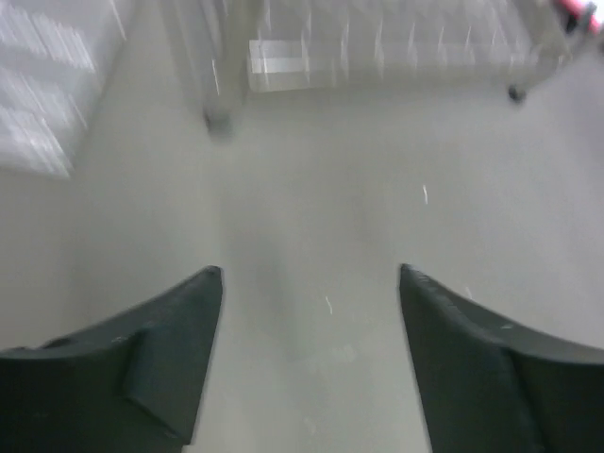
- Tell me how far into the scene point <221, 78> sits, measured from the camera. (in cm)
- It's roughly 25.4 centimetres from the lens.
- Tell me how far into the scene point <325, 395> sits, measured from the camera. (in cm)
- It's roughly 28.9 centimetres from the lens.
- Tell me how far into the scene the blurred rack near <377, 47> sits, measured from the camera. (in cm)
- It's roughly 34.5 centimetres from the lens.
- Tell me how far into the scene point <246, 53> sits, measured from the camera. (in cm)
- It's roughly 23.5 centimetres from the lens.
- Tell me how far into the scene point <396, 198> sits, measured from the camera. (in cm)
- It's roughly 36.4 centimetres from the lens.
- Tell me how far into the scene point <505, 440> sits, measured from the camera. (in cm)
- It's roughly 7.0 centimetres from the lens.
